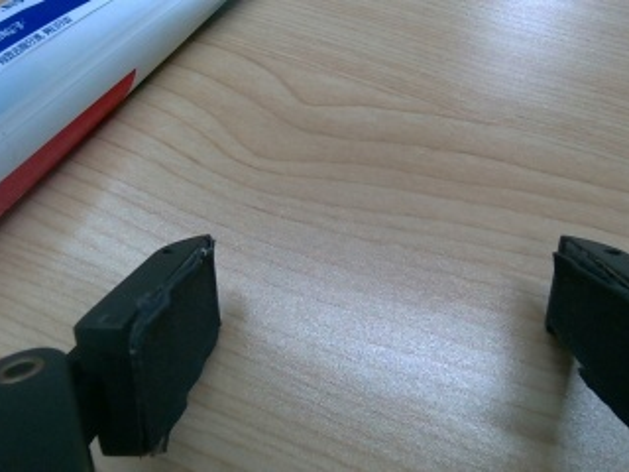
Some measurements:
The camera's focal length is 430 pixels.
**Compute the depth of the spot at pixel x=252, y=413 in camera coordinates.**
3.8 in

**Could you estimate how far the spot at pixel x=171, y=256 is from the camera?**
3.1 in

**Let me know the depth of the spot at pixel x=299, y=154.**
5.1 in

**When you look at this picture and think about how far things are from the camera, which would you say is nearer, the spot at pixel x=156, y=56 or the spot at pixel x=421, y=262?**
The spot at pixel x=421, y=262

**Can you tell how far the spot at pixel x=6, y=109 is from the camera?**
4.4 in

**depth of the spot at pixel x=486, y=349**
3.9 in

